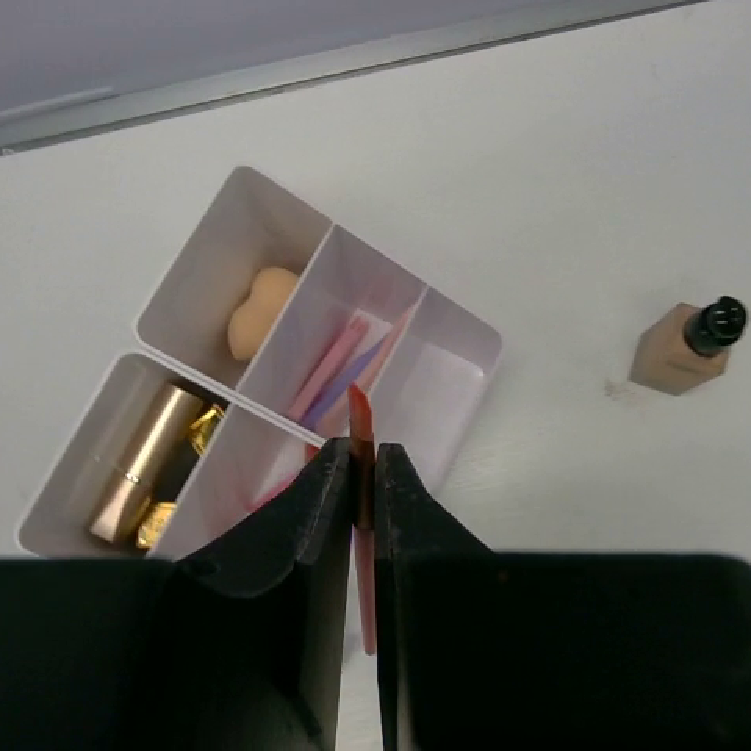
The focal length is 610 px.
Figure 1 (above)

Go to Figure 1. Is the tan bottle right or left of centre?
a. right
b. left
a

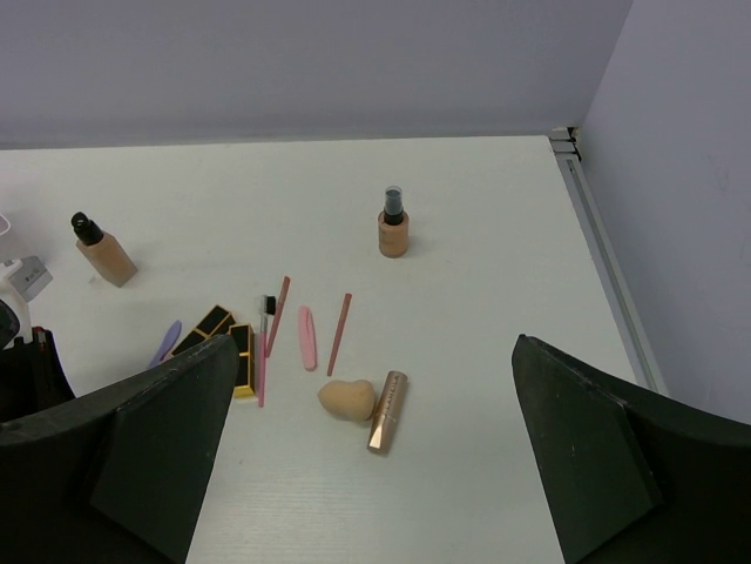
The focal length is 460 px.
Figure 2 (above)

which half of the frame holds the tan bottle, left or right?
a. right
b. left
b

